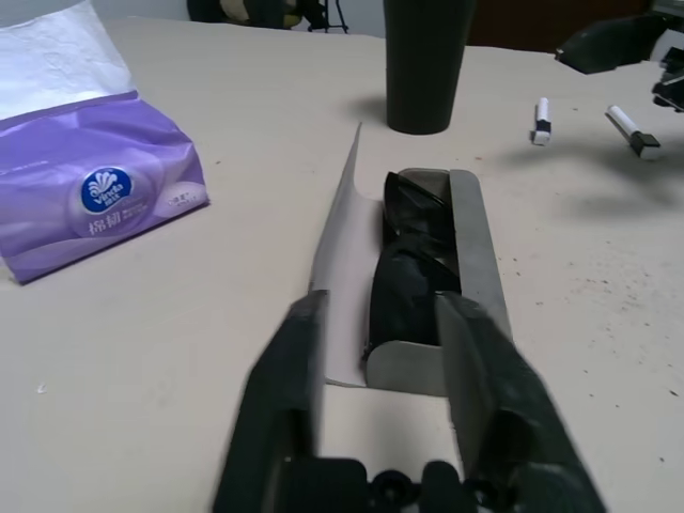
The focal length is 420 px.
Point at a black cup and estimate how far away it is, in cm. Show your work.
Location: (425, 31)
Opposite edges: (387, 67), (460, 67)
Size in the image = 460 - 387 = 73 px
Real size ~ 6.0 cm
Depth = focal length * real size / size in the image = 420 * 6.0 / 73 = 34.5 cm
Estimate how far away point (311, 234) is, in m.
0.255
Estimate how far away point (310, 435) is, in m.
0.074
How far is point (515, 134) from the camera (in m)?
0.372
